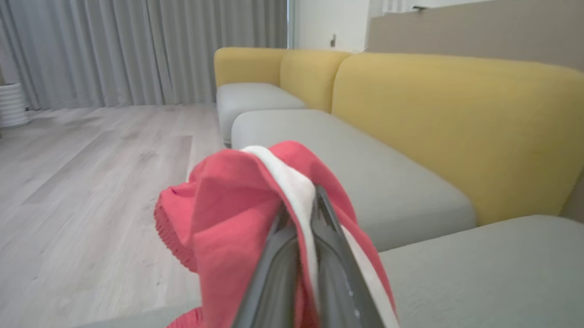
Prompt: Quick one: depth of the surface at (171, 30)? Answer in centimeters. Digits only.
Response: 293.8

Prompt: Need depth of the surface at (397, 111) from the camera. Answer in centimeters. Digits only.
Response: 101.6

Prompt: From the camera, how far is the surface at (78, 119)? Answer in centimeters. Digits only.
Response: 249.5

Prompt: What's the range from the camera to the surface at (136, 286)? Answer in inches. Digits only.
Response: 31.3

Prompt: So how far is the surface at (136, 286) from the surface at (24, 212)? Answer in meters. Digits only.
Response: 0.787

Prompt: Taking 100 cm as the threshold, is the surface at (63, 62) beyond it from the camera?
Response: yes

